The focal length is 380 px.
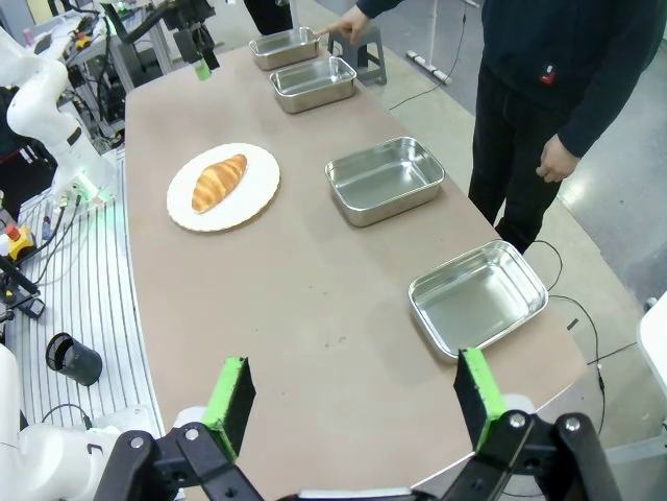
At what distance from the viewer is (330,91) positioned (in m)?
0.780

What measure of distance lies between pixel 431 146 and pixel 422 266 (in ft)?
5.321

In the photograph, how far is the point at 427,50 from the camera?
2.505 meters

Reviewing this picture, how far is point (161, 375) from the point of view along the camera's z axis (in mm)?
499

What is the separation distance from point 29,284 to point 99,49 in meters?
1.744

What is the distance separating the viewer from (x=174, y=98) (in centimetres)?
90.4

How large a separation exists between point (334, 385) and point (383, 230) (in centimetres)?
26.3

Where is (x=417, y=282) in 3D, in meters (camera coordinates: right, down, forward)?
(0.113, 0.033, 0.504)

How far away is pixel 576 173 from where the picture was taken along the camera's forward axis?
71.77 inches

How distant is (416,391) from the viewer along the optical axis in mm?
465

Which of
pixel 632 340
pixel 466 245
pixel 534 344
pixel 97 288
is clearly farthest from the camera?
pixel 632 340

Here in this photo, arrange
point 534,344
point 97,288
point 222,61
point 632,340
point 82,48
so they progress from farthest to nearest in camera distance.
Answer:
point 82,48 > point 632,340 > point 222,61 > point 97,288 > point 534,344

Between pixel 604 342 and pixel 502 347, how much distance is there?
1236 mm

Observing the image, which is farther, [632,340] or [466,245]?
[632,340]

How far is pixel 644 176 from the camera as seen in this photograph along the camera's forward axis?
1796 millimetres

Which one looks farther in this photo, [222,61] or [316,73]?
[222,61]

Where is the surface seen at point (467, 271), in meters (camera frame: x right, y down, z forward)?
(0.199, 0.021, 0.541)

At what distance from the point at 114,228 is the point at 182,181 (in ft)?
1.067

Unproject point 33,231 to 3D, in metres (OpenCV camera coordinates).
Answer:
(-0.895, -0.080, 0.867)

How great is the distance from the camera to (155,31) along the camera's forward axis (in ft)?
5.855

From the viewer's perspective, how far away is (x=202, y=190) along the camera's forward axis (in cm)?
64.1

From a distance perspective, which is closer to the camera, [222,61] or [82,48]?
[222,61]

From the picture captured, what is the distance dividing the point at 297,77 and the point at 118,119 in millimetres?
1934
